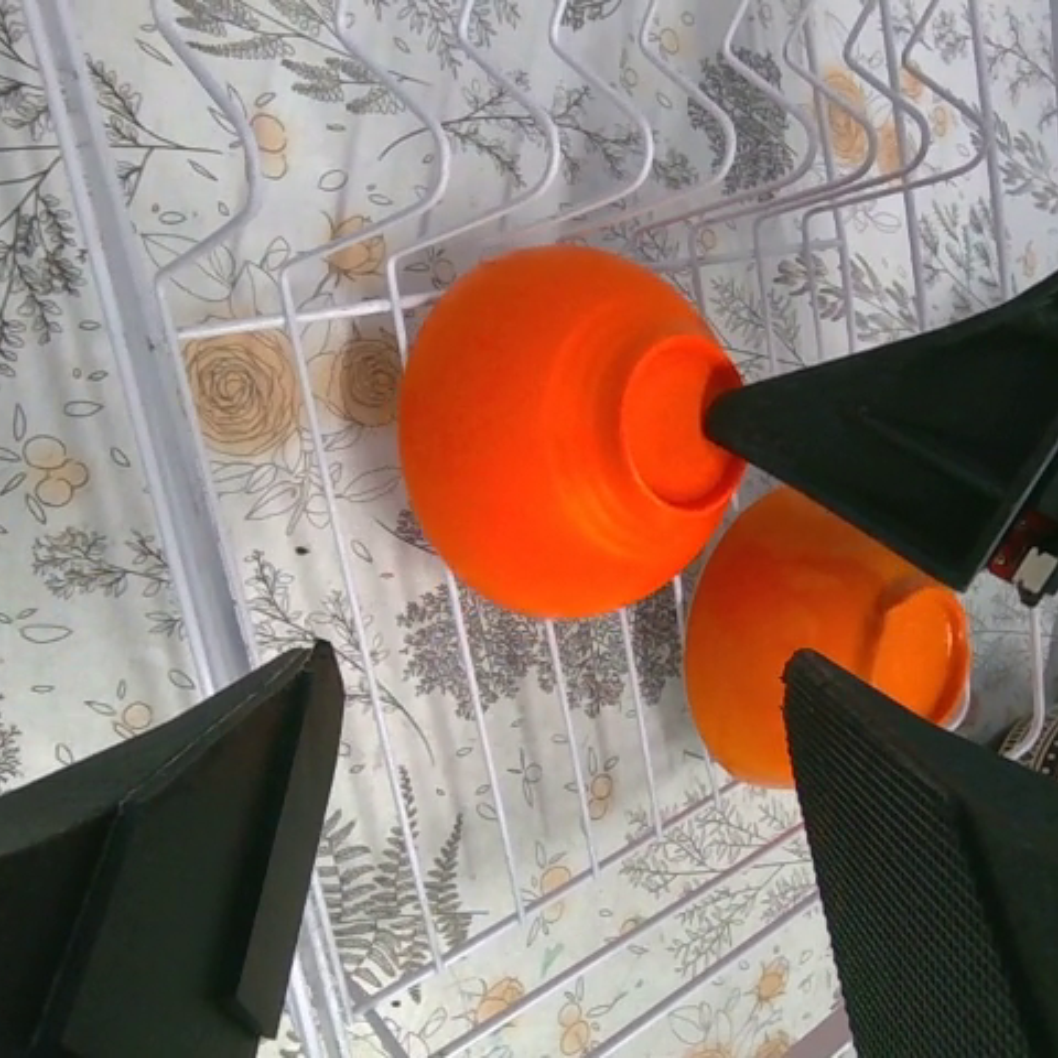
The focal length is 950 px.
**Question:** Give your best guess for how wide the orange bowl at pixel (567,474) is.
**Answer:** I'd put it at 80 millimeters.

